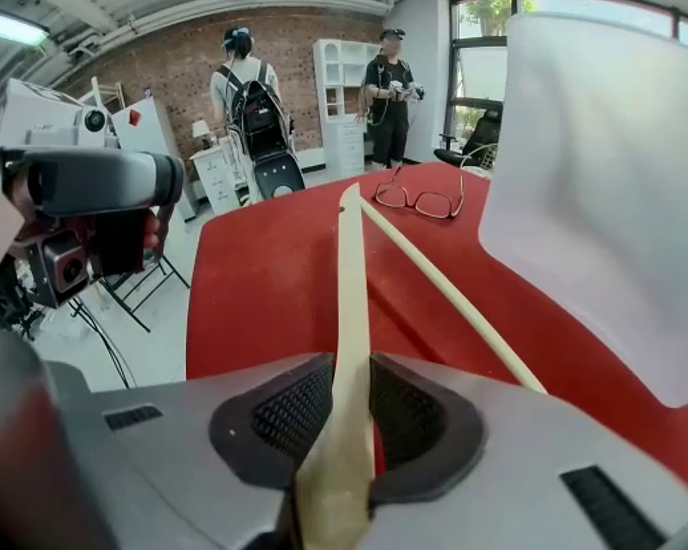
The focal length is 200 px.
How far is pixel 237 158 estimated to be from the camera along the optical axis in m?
1.729

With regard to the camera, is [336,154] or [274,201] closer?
[274,201]

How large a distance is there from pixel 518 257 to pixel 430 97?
326.6cm

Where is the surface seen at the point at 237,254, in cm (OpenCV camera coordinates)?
(-14.9, -2.7, 26.3)

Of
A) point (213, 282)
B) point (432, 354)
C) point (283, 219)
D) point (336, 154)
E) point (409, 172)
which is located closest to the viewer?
point (432, 354)

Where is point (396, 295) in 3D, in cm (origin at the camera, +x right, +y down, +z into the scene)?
(5.0, 2.0, 19.1)

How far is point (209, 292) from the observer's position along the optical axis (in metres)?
0.217

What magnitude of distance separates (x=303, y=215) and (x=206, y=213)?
2.826 meters

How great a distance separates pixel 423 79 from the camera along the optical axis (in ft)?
6.465

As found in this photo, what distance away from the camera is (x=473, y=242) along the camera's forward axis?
0.232m

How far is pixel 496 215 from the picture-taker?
6.70 inches

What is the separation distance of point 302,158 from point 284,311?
11.275 feet

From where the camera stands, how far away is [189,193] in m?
2.199

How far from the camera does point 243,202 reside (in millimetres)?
2293

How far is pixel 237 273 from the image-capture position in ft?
0.776

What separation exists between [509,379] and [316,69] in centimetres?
358.9

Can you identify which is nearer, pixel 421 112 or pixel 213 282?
pixel 213 282
